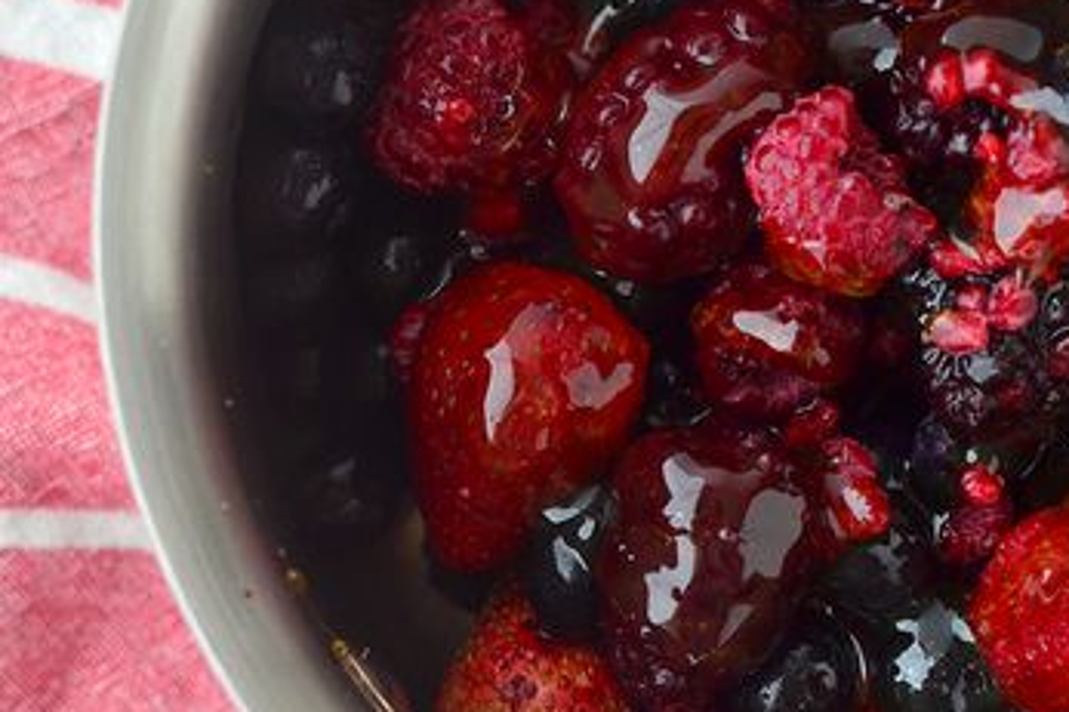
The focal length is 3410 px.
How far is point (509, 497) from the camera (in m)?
0.346
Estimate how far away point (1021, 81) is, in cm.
33.3
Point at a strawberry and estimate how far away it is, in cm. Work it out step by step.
Location: (516, 402)
Opposite edges: (448, 565), (568, 272)
Apparent size = sqrt((568 - 448)^2 + (565 - 272)^2) = 317 px
Physical size ≈ 3.2 cm
Depth = focal length * physical size / apparent size = 3410 * 3.2 / 317 = 34.4 cm
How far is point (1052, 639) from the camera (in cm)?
33.9
